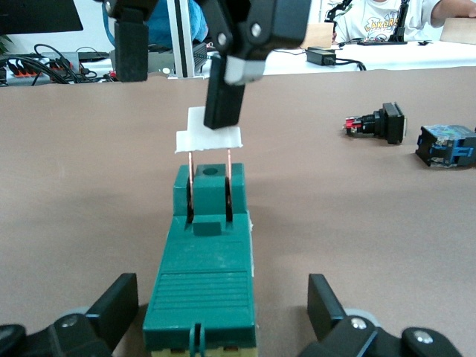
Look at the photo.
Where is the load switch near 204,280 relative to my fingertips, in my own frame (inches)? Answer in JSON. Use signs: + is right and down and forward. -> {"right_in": -0.2, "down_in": -0.9, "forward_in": -1.5}
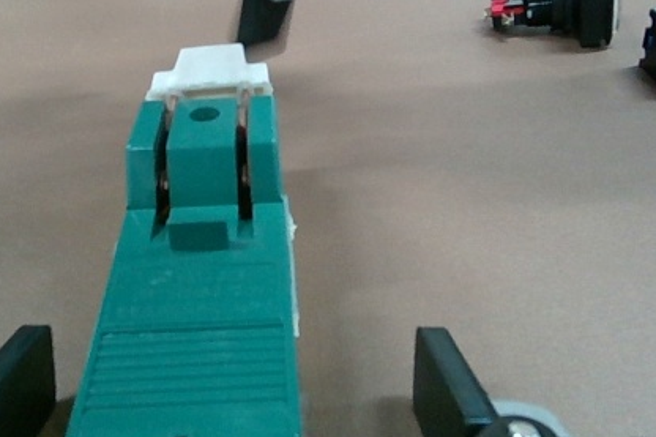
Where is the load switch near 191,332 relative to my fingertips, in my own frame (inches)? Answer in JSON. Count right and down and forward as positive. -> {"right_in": -0.2, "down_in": -0.9, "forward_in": -1.4}
